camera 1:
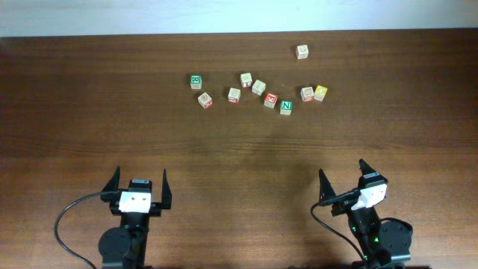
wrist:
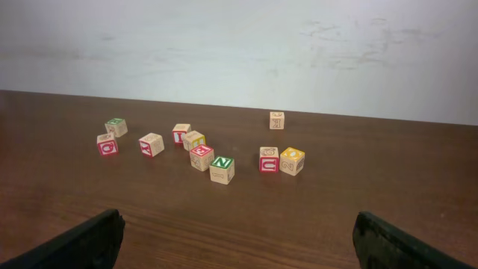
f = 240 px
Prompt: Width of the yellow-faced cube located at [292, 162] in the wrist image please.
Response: Somewhere near 0.042 meters.

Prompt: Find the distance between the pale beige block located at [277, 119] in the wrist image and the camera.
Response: It's roughly 0.522 meters from the lens.

